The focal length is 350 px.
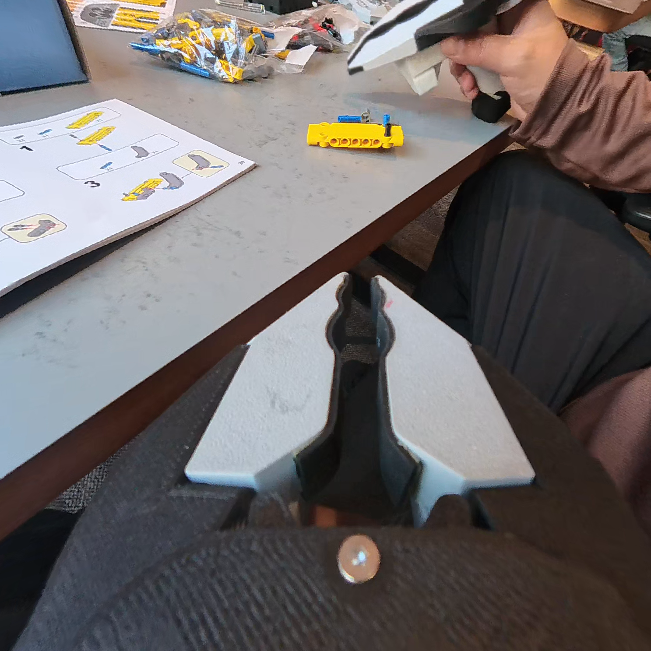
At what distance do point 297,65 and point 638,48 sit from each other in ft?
9.033

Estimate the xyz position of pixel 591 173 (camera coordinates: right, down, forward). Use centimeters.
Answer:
(24.8, -14.1, 29.5)

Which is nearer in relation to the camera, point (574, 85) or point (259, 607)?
point (259, 607)

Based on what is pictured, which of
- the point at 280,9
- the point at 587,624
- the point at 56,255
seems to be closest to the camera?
the point at 587,624

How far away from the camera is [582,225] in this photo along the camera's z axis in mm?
293

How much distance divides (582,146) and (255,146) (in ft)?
0.921

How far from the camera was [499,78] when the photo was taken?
0.977 ft

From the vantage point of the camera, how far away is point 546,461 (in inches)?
2.49

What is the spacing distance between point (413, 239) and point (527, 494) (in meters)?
1.305

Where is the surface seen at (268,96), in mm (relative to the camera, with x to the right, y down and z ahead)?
(-47, -203, 311)

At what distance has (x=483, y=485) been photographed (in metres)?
0.062

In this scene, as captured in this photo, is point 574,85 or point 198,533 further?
point 574,85

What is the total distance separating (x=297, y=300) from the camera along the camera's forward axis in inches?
7.76

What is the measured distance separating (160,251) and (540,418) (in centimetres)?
18.1

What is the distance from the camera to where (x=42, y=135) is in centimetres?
23.2

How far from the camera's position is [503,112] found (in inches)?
12.81

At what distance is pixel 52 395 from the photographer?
0.457ft

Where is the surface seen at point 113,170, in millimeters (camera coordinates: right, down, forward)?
(-121, -91, 218)

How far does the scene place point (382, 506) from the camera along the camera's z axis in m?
0.213

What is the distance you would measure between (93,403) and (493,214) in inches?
13.82

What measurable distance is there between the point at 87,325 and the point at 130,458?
4.23 inches

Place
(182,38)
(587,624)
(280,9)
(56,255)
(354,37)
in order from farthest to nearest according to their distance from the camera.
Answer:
(280,9)
(354,37)
(182,38)
(56,255)
(587,624)

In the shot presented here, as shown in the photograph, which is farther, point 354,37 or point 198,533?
point 354,37
